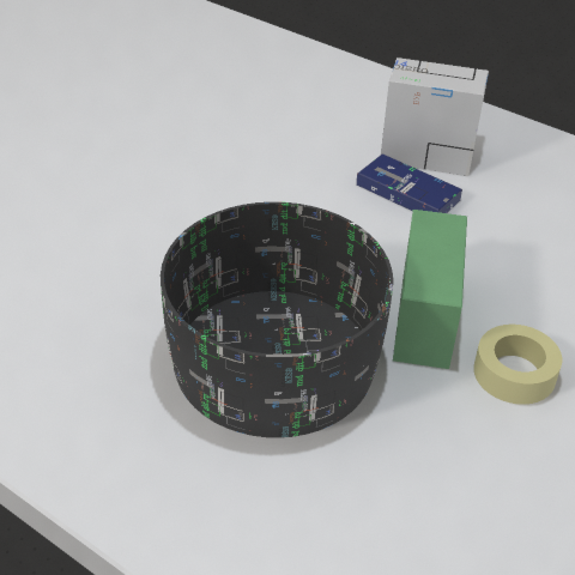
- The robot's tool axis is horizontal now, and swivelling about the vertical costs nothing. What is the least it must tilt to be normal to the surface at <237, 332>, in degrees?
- 90°
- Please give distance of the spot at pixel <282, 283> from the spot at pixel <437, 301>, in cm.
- 12.3 cm
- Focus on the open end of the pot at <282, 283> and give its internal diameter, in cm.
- 13.4 cm
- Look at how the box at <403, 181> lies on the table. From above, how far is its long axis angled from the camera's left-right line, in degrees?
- 38°
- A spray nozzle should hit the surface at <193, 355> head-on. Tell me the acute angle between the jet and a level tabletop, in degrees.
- 1°
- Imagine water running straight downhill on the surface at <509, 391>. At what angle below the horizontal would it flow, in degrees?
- 90°
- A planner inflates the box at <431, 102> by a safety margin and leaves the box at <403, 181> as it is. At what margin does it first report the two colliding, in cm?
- 0.4 cm
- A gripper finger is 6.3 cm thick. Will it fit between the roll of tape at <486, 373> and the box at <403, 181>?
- yes
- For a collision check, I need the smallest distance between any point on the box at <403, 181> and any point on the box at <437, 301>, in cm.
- 6.0 cm
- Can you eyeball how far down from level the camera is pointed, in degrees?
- 42°
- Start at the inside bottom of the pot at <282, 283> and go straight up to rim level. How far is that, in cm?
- 7.3 cm
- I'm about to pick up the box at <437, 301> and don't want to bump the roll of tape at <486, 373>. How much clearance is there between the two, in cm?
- 1.5 cm
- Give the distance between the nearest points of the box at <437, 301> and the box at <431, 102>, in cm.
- 12.5 cm
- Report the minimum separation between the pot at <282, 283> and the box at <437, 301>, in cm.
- 0.8 cm
